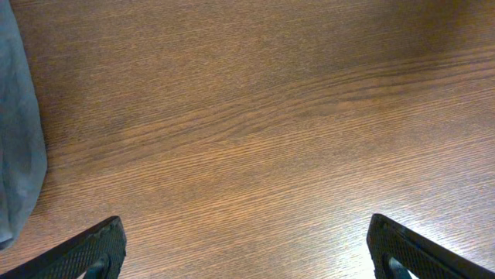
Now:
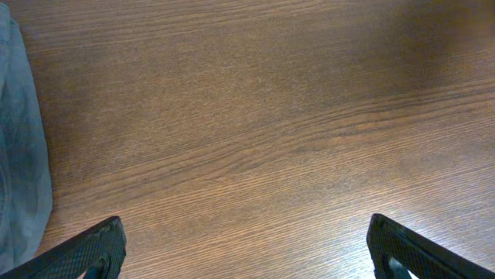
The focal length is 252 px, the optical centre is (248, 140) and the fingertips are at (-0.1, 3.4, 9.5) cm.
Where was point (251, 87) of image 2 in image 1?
[256, 46]
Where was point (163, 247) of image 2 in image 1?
[163, 210]
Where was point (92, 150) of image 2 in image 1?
[87, 110]
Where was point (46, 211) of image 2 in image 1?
[41, 172]
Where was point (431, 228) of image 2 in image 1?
[438, 197]
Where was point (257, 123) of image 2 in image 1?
[261, 85]
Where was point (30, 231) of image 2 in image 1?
[25, 190]
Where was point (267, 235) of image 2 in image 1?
[269, 200]
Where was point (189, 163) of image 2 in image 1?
[189, 125]
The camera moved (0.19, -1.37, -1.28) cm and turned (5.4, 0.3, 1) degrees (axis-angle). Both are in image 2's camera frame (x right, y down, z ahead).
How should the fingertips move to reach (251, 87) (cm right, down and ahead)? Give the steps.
In image 1: (256, 46)
Lens distortion: small
Without the rotation = (256, 46) rotated by (-5.4, -0.3, -1) degrees = (253, 72)
Parallax in y = 72 - 87 = -15 px
Pixels from centre = 72 - 140 = -68 px
Depth = (focal length * move down - pixels from centre * move ahead) / parallax = (252 * (-1.37) - (-68) * (-1.28)) / (-15) = (-345.24 - 87.04) / (-15) = -432.28 / (-15) = 28.8 cm
Right of the camera = (x - centre x) * depth / focal length = (251 - 248) * 28.8 / 252 = 0.3 cm
Down from the camera = (y - centre y) * depth / focal length = (87 - 140) * 28.8 / 252 = -6.1 cm
From the fingertips = (right, down, depth) - fingertips = (0.3, -6.1, 28.8) - (-0.1, 3.4, 9.5) = (0.4, -9.5, 19.3) cm
Between the fingers? no
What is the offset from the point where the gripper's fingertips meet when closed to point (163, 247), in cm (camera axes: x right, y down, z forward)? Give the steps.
In image 1: (163, 210)
Lens distortion: small
Without the rotation = (163, 210) rotated by (-5.4, -0.3, -1) degrees = (160, 238)
Parallax in y = 238 - 247 = -9 px, too small to triangulate
Estimated depth ~ 23.5 cm
Right of the camera = (x - centre x) * depth / focal length = (163 - 248) * 23.5 / 252 = -7.9 cm
Down from the camera = (y - centre y) * depth / focal length = (247 - 140) * 23.5 / 252 = 10.0 cm
From the fingertips = (right, down, depth) - fingertips = (-7.9, 10.0, 23.5) - (-0.1, 3.4, 9.5) = (-7.8, 6.6, 14.0) cm
Between the fingers? no
